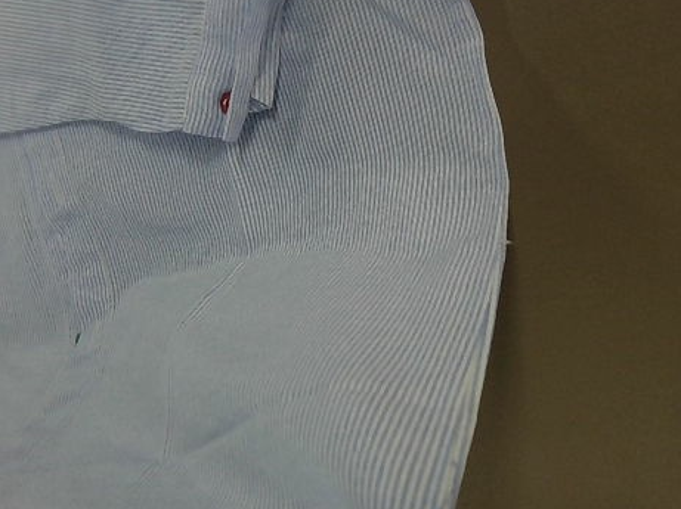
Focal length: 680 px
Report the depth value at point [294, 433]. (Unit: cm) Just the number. 26.3
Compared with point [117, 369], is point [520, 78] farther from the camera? No.
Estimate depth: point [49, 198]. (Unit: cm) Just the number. 42.3
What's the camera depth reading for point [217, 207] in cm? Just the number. 37.9
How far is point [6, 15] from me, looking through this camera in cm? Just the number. 40.7
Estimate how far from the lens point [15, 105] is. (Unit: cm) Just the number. 42.0
